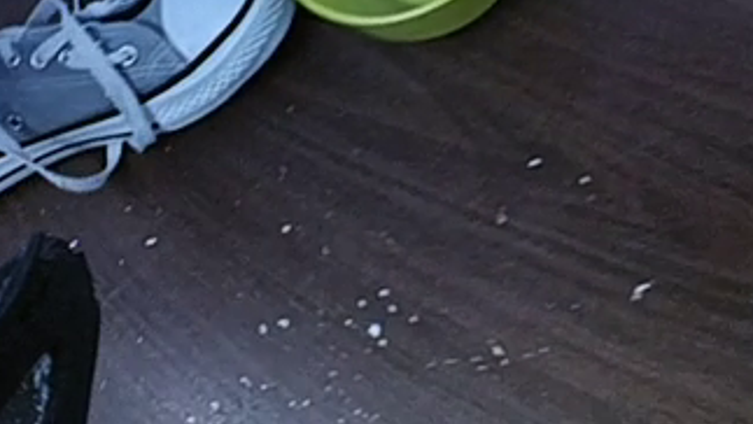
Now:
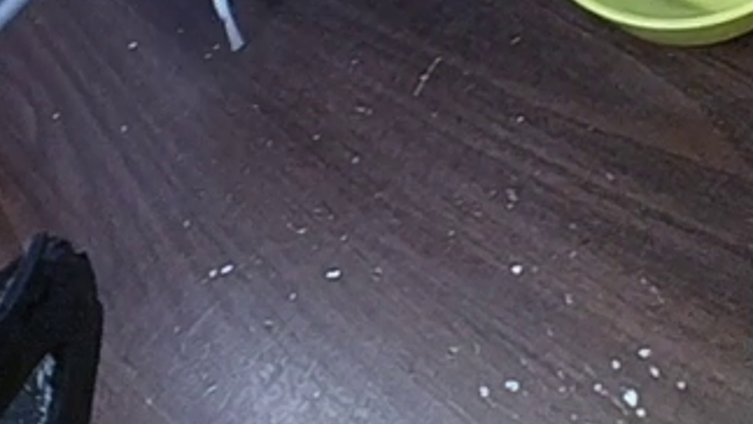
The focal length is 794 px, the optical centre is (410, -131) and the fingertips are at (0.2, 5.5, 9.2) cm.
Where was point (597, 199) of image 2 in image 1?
[347, 169]
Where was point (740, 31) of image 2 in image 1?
[455, 25]
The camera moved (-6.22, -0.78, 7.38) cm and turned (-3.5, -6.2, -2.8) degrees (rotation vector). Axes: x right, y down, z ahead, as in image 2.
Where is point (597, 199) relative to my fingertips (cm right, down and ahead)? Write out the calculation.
Same point in image 1: (347, 169)
Lens distortion: too large to triangulate
Depth ≈ 25.3 cm
Right of the camera ≈ 6.5 cm
Down from the camera ≈ 11.4 cm
Offset = (right, down, depth) - fingertips = (6.5, 11.4, 25.3) - (0.2, 5.5, 9.2) = (6.3, 5.9, 16.1) cm
Would closing now pinch that exact spot? no
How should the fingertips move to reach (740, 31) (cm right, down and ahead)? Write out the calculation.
Same point in image 1: (455, 25)
Lens distortion: too large to triangulate
Depth ≈ 24.2 cm
Right of the camera ≈ 10.9 cm
Down from the camera ≈ 5.3 cm
Offset = (right, down, depth) - fingertips = (10.9, 5.3, 24.2) - (0.2, 5.5, 9.2) = (10.7, -0.2, 15.0) cm
Would closing now pinch that exact spot? no
